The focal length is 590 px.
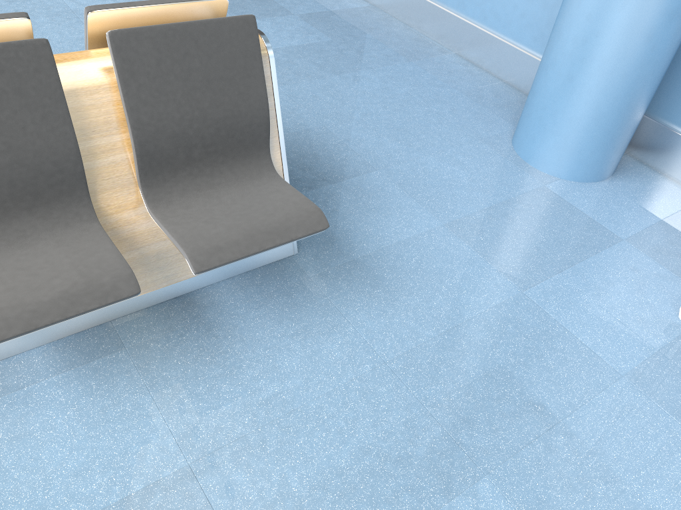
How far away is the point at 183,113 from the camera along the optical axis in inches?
75.3

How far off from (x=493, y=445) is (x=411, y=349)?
43 cm

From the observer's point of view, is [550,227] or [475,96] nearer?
[550,227]

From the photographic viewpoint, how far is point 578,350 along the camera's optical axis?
224 centimetres

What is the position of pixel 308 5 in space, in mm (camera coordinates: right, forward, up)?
(-255, 4659, 1973)

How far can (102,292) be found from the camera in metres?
1.62

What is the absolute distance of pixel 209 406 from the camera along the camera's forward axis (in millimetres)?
1854

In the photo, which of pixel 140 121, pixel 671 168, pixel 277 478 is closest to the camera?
pixel 277 478

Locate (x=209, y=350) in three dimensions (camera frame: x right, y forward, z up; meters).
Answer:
(-0.45, 2.01, -0.33)

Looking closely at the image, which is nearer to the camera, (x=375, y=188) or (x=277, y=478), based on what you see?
(x=277, y=478)

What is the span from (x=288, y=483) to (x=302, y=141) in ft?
6.21

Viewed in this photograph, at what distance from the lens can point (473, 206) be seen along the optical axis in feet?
9.40

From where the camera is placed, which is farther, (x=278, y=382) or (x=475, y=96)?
(x=475, y=96)

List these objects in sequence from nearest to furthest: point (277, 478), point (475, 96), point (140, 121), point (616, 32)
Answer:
point (277, 478)
point (140, 121)
point (616, 32)
point (475, 96)

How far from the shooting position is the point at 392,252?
253 cm

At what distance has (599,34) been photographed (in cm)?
270

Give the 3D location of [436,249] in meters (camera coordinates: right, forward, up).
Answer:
(0.42, 2.58, 0.02)

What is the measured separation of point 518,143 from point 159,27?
2.15 metres

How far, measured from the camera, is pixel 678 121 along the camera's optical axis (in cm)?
321

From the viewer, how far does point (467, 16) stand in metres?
4.16

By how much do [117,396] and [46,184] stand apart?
68cm

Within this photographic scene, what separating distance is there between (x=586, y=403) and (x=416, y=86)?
94.4 inches

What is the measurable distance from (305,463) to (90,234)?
953mm
